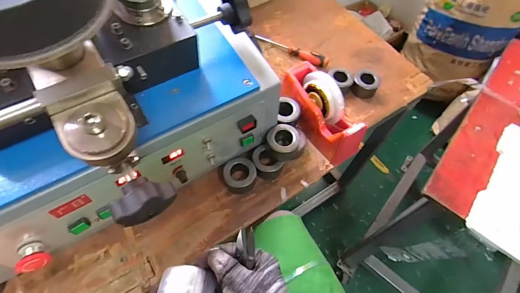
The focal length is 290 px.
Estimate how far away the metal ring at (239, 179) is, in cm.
54.5
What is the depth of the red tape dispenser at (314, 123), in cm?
59.0
